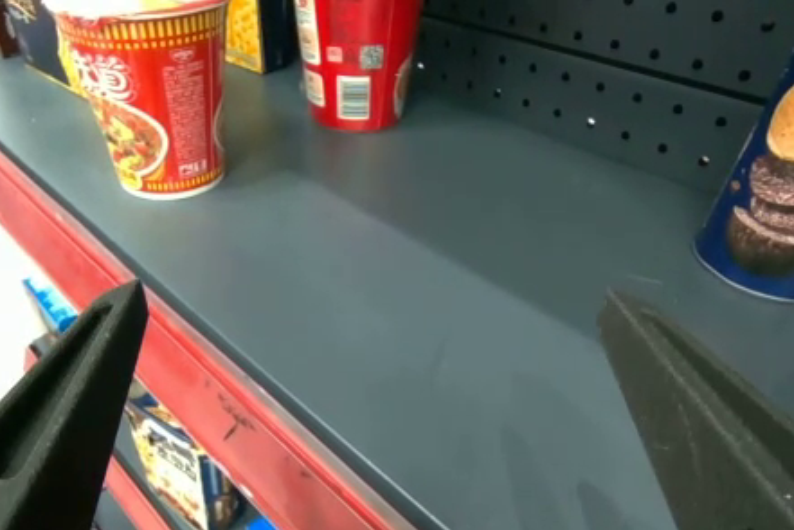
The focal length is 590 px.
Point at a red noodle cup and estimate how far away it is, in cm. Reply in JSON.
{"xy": [355, 29], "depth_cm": 38.7}
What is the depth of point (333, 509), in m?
0.238
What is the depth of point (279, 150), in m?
0.411
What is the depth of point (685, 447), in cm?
9.3
